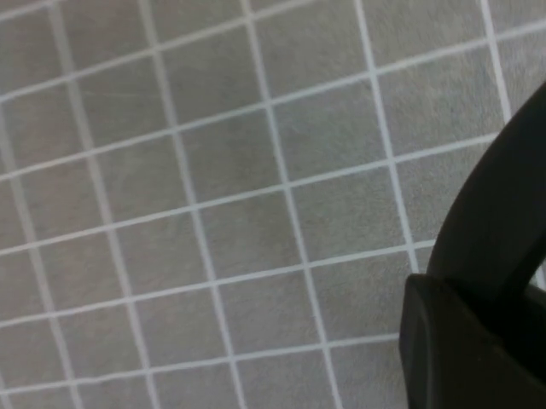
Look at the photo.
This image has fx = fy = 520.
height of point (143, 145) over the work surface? around 0.0 inches
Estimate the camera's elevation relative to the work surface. around 9.2 inches
